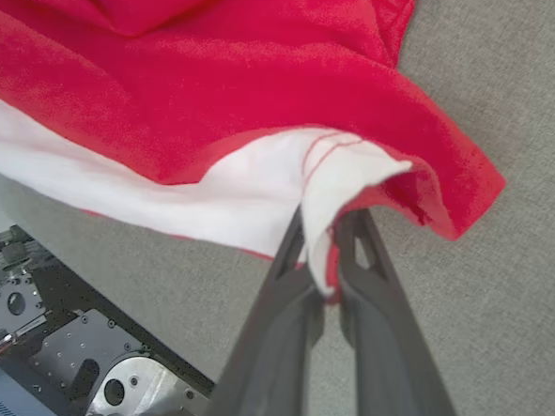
The distance between the lens and the spot at pixel (190, 21) is 197 mm.
The spot at pixel (366, 281) appears at a camera distance of 78 mm.
From the lens, the spot at pixel (390, 66) is about 173 mm away.
Looking through the camera, the spot at pixel (503, 190) is about 173 mm away.
